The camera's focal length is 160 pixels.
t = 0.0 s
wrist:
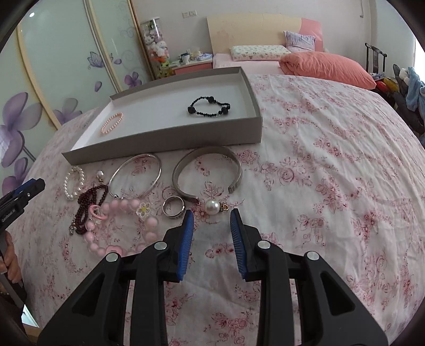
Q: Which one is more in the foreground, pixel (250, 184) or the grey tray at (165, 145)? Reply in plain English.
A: I'd say pixel (250, 184).
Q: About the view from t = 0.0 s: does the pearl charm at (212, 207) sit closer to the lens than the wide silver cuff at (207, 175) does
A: Yes.
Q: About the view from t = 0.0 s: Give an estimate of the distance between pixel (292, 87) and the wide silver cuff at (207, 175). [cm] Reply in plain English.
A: Looks like 25.8 centimetres.
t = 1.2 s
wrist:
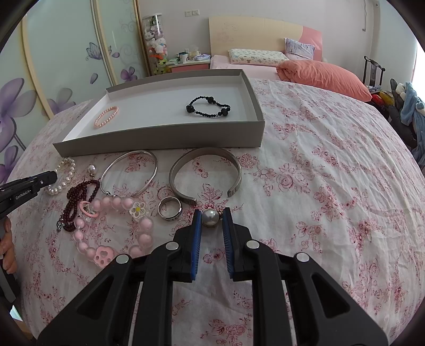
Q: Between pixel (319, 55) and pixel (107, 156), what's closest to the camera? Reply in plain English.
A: Going with pixel (107, 156).
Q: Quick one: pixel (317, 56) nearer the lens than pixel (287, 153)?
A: No.
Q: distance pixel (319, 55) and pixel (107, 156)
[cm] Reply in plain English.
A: Around 251.4 centimetres.
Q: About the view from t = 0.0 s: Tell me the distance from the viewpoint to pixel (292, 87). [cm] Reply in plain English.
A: Estimated at 26.5 centimetres.
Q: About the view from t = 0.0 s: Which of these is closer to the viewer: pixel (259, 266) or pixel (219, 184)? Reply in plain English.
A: I'd say pixel (259, 266).
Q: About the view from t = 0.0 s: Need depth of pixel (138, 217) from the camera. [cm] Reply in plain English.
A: 14.5 centimetres, roughly.
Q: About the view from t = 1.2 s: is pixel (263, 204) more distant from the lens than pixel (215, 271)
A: Yes.
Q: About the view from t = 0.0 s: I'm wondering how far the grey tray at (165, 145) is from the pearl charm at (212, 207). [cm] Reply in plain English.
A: approx 9.8 centimetres
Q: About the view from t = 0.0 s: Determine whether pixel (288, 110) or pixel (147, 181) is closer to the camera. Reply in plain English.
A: Closer: pixel (147, 181)
